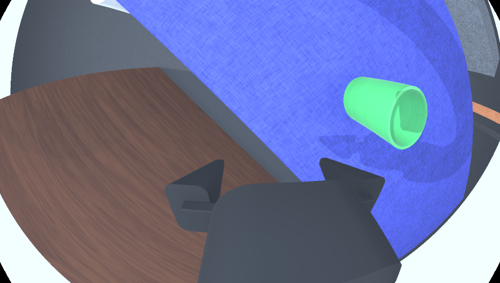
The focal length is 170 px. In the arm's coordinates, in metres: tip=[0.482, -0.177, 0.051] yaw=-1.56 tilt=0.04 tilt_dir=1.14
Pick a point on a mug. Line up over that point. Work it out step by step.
Mug: pixel (379, 105)
Where the gripper would land: (266, 118)
Offset right in the image ≈ 0.107 m
Offset up in the image ≈ 0.039 m
Image right, in the arm's axes = (cos(yaw), sin(yaw)) = (cos(-1.56), sin(-1.56)) = (0.011, -1.000)
Image up, in the arm's axes = (-sin(yaw), cos(yaw)) = (1.000, 0.011)
Move = offset right · image right + offset up · image up = 0.107 · (0.011, -1.000) + 0.039 · (1.000, 0.011) = (0.040, -0.107) m
New position = tip + move = (0.482, -0.177) + (0.040, -0.107) = (0.522, -0.284) m
Distance to move = √(0.040² + (-0.107)²) = 0.114 m
Lined up to begin with (within 0.02 m)? 0.114 ≥ 0.02, so no
